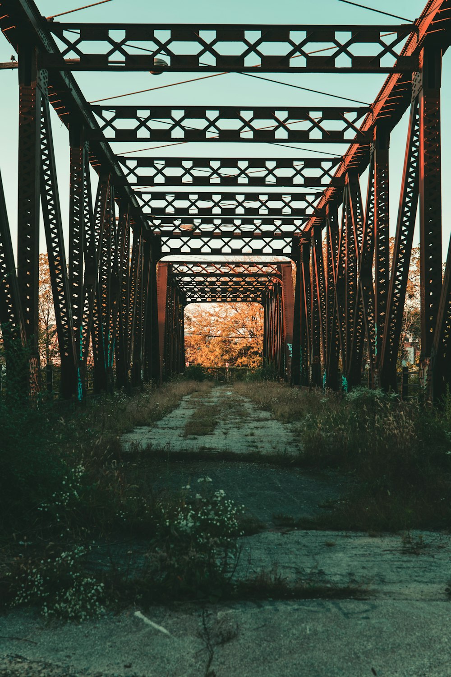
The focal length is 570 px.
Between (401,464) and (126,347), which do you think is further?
(126,347)

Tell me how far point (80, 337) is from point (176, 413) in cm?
449

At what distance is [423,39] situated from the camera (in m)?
9.99

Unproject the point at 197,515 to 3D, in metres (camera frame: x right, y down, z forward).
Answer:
(-0.23, 1.41, 4.55)

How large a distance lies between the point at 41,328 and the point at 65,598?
38328 mm

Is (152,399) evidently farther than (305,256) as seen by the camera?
No

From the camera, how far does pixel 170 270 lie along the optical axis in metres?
31.9

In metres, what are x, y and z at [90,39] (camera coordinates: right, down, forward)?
(-2.48, -5.52, 10.51)

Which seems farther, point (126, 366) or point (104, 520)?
point (126, 366)

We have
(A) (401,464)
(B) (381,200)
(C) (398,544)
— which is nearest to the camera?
(C) (398,544)

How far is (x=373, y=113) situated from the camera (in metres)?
13.2

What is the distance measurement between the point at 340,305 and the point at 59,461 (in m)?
13.8

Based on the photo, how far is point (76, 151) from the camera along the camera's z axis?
1347cm

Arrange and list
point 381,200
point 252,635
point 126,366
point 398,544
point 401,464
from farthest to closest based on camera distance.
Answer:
point 126,366, point 381,200, point 401,464, point 398,544, point 252,635

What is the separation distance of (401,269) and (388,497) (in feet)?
22.4

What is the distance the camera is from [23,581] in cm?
369

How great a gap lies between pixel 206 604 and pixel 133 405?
13338mm

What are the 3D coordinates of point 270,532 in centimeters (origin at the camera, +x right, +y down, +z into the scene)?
(40, 171, 504)

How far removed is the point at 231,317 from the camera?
58156mm

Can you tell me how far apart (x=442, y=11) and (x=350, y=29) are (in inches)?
69.7

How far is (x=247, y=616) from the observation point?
3.36m

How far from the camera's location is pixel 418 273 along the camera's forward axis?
37.0m

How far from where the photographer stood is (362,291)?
1448 centimetres
